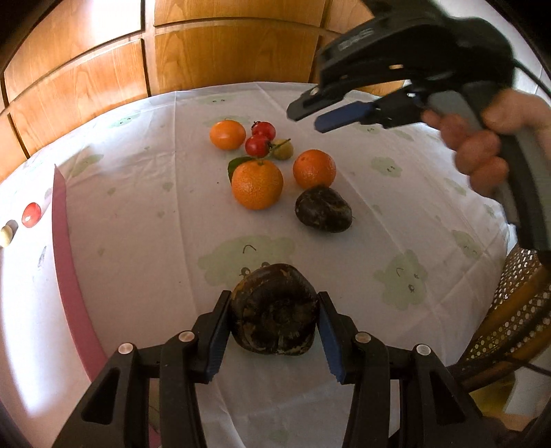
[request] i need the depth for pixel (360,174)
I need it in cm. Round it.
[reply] The camera is 23 centimeters from pixel (360,174).
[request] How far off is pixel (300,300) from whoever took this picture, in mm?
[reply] It's about 98 millimeters away.
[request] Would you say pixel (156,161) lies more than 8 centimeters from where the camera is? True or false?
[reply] true
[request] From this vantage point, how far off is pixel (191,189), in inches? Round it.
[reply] The depth is 7 inches.
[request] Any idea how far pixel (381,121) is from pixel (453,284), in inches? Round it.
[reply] Approximately 7 inches.
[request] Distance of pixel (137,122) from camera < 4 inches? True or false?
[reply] false
